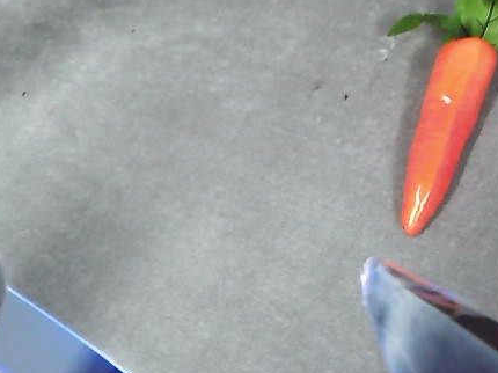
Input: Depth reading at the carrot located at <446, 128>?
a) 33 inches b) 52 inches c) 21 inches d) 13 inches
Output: d)
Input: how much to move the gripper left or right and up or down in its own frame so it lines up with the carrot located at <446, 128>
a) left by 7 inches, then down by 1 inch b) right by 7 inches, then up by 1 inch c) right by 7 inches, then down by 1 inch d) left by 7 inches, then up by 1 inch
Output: c)
